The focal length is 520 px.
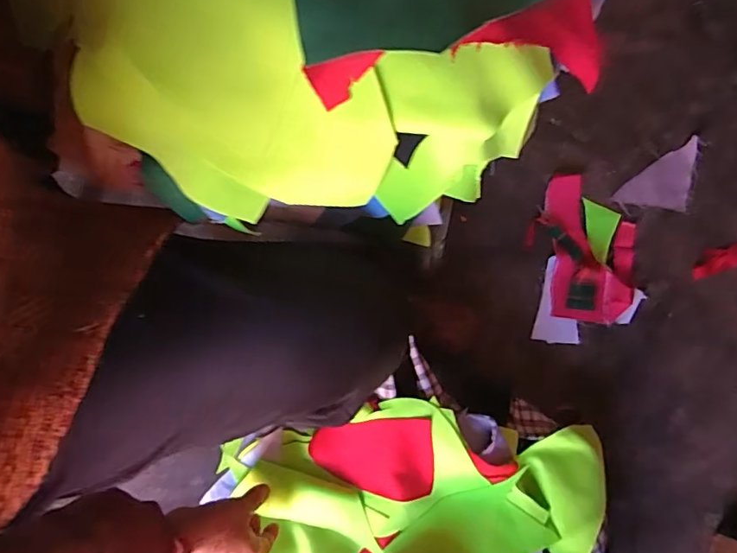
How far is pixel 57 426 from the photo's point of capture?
265 millimetres

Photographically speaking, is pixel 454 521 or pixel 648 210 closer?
pixel 454 521

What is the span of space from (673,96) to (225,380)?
795 mm

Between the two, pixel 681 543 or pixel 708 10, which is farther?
pixel 708 10

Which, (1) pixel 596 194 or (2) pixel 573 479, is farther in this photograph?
(1) pixel 596 194

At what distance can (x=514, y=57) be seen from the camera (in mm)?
261

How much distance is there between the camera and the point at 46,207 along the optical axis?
0.322 meters

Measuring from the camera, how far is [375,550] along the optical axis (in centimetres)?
60.7

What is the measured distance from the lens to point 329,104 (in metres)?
0.244

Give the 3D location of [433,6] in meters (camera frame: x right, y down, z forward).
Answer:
(0.029, -0.121, 0.231)

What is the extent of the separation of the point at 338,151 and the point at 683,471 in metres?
0.674

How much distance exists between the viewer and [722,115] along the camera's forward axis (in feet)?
2.520

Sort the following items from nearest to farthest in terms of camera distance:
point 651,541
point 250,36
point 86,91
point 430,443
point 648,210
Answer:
1. point 250,36
2. point 86,91
3. point 430,443
4. point 651,541
5. point 648,210

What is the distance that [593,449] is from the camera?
0.636m

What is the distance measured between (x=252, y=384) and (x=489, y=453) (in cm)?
38.9

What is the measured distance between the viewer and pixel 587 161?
751 millimetres

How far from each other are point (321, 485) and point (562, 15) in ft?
1.752

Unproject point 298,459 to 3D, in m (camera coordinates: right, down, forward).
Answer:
(-0.083, 0.215, 0.611)

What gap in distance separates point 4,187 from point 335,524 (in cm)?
49.1

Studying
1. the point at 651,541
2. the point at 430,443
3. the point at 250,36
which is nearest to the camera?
the point at 250,36

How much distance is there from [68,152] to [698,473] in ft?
2.578

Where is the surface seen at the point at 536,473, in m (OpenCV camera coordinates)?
(0.203, 0.240, 0.629)

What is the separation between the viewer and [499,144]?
0.288 metres
